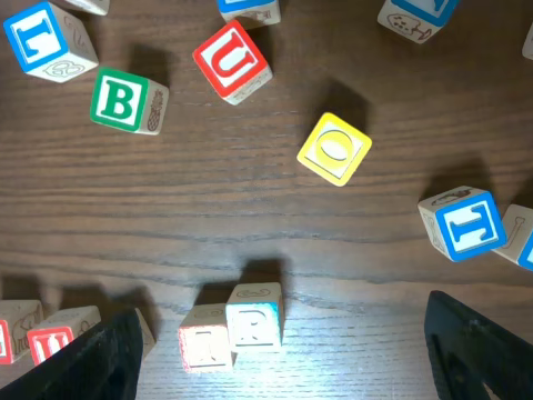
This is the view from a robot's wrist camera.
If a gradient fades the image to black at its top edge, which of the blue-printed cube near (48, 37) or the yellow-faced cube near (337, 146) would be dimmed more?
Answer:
The blue-printed cube.
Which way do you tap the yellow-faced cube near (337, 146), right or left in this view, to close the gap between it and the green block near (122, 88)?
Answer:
Left.
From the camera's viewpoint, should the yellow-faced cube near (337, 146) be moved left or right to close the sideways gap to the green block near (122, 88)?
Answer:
Left.
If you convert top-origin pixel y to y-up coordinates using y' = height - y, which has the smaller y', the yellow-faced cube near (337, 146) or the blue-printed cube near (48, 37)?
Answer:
The yellow-faced cube.
